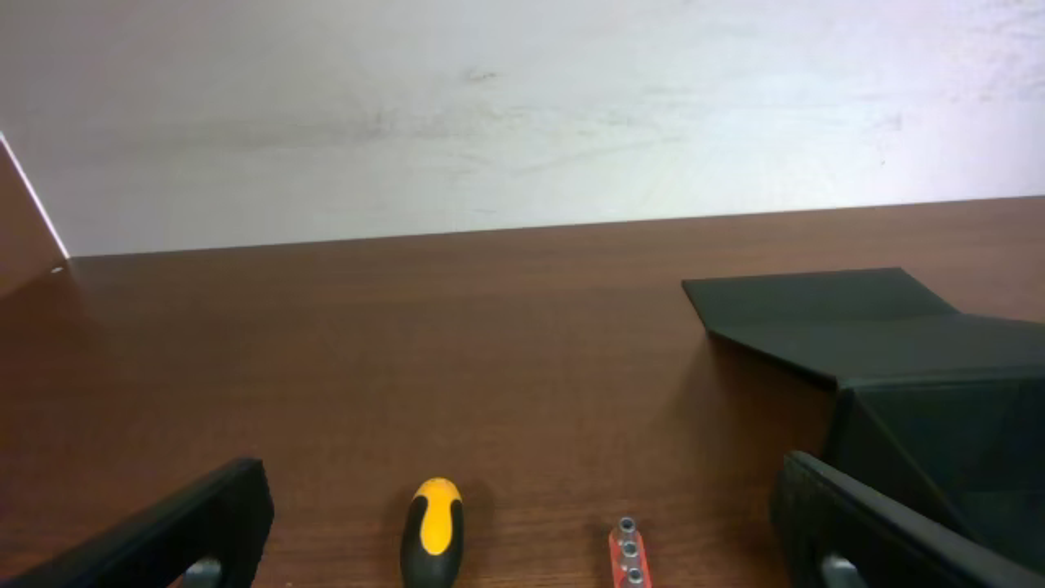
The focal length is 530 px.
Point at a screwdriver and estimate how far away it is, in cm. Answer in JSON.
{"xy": [433, 533], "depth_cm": 24.6}
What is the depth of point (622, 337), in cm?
42.6
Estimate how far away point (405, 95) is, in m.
0.54
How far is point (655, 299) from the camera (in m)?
0.47
